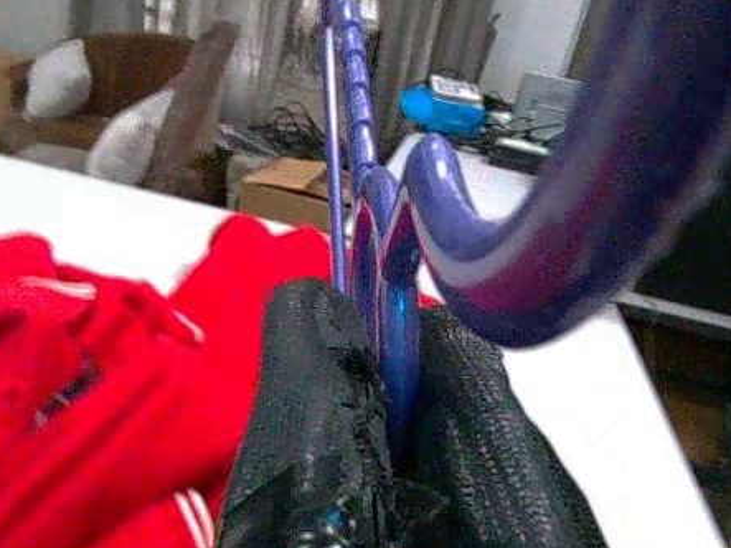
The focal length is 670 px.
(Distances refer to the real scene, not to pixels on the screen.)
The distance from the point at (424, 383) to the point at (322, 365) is 0.012 m.
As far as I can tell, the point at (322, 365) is 0.070 m from the camera.
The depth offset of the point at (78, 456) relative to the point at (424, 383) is 0.196 m.
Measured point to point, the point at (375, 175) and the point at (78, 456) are 0.229 m apart.
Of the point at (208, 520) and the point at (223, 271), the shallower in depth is the point at (208, 520).
